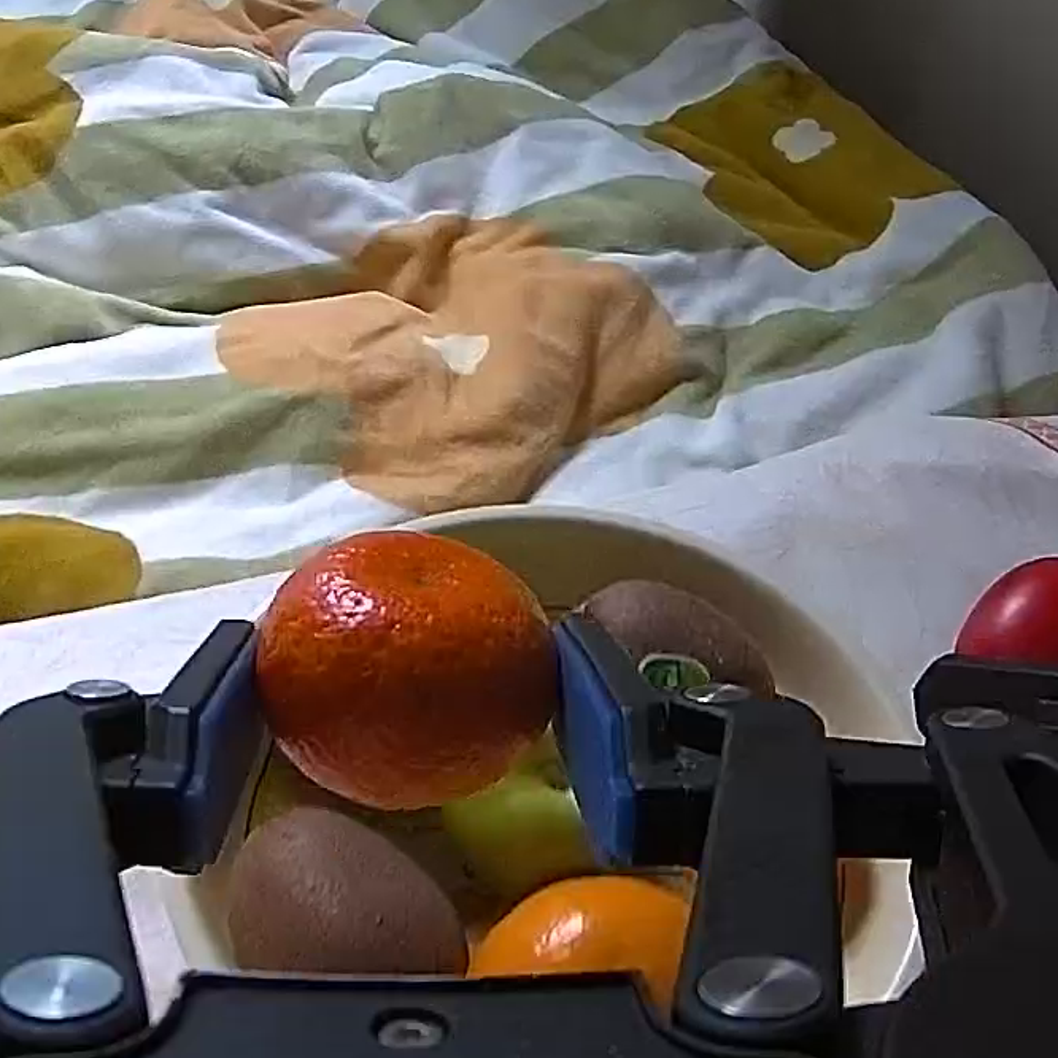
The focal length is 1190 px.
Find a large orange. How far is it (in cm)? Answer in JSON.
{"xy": [407, 677], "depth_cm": 12.7}
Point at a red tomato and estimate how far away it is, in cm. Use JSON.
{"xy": [1050, 612], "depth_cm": 17.6}
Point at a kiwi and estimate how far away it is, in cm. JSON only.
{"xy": [328, 891], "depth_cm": 25.1}
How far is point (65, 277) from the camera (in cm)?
76.8
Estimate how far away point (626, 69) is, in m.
1.01
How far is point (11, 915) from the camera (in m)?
0.07
